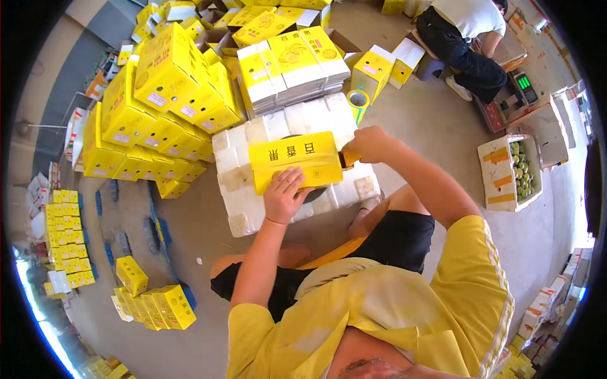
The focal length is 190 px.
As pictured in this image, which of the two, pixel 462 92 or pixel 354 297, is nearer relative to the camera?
pixel 354 297

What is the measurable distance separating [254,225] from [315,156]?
1.186 feet

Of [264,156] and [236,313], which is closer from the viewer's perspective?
[236,313]

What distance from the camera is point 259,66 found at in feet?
2.00

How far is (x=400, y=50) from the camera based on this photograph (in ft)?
2.37

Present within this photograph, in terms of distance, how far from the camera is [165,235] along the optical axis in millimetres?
1016

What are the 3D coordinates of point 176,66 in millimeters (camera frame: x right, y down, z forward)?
(-303, -290, 320)

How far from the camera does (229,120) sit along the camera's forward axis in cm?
69.0

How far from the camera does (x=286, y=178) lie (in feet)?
1.62

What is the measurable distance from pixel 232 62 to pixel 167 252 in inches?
49.21

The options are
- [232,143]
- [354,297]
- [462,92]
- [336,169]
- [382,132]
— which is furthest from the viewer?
[462,92]

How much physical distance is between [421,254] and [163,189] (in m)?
1.20

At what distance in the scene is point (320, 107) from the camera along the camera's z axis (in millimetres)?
696

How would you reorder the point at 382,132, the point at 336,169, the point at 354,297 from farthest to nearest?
1. the point at 336,169
2. the point at 382,132
3. the point at 354,297

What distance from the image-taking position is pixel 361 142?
17.89 inches

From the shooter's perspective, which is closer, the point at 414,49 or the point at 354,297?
the point at 354,297

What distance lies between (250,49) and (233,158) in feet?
1.51

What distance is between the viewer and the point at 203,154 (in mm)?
845

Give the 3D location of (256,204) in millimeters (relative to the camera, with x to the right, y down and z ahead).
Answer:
(-175, 62, 707)

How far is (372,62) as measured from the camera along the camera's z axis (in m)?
0.72

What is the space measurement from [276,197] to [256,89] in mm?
407

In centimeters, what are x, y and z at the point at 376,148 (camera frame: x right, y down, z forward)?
(16.3, -8.8, 40.7)

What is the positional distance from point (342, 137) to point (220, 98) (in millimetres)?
448
